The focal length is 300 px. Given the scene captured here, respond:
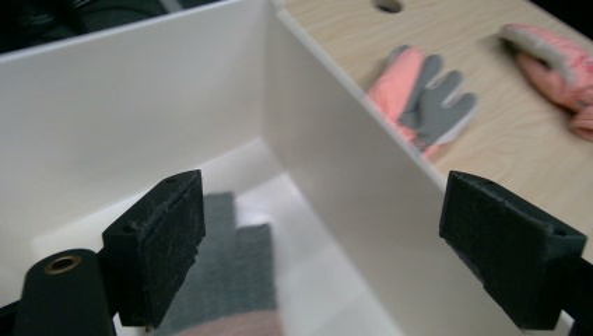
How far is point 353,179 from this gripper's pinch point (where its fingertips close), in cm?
10.1

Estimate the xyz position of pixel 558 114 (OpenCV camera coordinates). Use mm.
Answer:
(336, -69, 386)

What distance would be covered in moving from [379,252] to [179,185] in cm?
17.2

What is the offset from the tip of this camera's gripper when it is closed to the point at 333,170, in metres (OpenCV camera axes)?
(0.018, -0.006, 0.111)

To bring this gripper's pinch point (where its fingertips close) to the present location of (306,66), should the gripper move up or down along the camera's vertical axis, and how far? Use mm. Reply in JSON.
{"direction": "up", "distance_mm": 73}

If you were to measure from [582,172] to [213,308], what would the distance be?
1.354 feet

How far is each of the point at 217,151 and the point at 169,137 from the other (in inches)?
2.03

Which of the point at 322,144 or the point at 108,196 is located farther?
the point at 108,196

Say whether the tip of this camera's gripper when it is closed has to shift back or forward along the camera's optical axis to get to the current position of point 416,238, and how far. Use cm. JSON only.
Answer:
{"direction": "forward", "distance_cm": 6.8}

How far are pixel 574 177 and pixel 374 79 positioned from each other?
0.248 m

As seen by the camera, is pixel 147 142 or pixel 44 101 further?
pixel 147 142

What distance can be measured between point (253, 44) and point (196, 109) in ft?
0.217

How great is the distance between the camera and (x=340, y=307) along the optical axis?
23.8 centimetres

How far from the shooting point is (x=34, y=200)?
212 millimetres

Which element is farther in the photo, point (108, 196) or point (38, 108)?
point (108, 196)

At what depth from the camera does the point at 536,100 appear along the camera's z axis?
1.293ft

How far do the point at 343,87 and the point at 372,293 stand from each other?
0.165 meters

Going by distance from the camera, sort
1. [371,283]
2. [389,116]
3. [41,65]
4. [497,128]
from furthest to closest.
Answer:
[497,128]
[389,116]
[371,283]
[41,65]

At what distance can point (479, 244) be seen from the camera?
8.0 cm

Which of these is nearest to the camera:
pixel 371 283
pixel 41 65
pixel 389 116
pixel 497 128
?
pixel 41 65

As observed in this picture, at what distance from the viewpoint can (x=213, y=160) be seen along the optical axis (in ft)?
0.940

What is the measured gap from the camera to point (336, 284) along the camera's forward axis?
24.6 centimetres

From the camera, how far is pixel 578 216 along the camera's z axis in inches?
12.17

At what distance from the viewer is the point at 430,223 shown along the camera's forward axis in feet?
0.546

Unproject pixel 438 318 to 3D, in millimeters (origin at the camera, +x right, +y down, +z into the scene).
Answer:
(91, 96, 193)

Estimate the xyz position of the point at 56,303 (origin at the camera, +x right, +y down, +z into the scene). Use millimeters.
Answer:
(-40, 22, 50)

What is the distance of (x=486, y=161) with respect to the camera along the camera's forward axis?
331 millimetres
